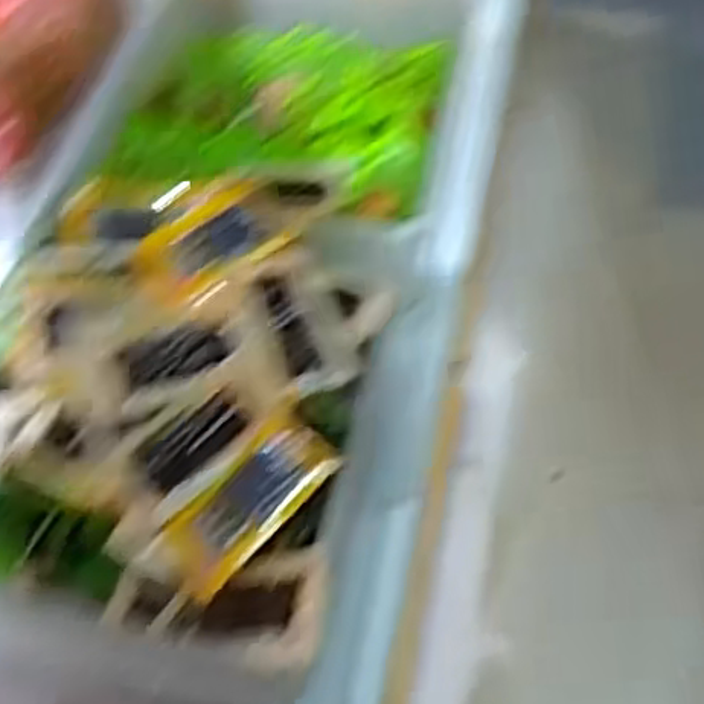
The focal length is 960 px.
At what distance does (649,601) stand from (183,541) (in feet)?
3.09

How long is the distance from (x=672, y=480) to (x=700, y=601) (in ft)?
0.53

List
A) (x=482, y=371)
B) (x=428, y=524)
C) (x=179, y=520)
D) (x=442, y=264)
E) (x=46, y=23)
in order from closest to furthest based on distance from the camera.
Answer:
(x=179, y=520) → (x=46, y=23) → (x=442, y=264) → (x=428, y=524) → (x=482, y=371)

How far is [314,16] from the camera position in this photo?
890 millimetres

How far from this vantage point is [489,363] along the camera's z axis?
63.99 inches

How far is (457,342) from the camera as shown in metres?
1.25

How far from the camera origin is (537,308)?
64.65 inches

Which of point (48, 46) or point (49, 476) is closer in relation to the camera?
point (49, 476)

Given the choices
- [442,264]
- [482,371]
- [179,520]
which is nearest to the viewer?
[179,520]

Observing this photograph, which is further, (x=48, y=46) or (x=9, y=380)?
(x=48, y=46)

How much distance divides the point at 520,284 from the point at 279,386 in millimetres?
1096

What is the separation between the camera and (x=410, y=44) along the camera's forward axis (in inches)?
35.19

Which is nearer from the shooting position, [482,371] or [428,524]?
[428,524]

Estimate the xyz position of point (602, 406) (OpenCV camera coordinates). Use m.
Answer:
(0.360, 0.075, 1.401)

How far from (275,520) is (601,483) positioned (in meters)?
0.90

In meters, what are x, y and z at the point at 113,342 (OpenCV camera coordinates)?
(-0.153, -0.007, 0.619)

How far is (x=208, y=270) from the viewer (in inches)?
25.65

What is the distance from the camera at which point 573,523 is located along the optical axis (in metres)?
1.37

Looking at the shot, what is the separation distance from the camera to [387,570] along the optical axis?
0.68 metres

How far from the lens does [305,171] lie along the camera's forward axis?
2.571 ft

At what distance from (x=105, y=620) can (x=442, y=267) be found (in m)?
0.39

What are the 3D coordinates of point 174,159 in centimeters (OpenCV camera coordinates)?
(-14.8, -16.1, 79.0)

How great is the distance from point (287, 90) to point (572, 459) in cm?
74.6
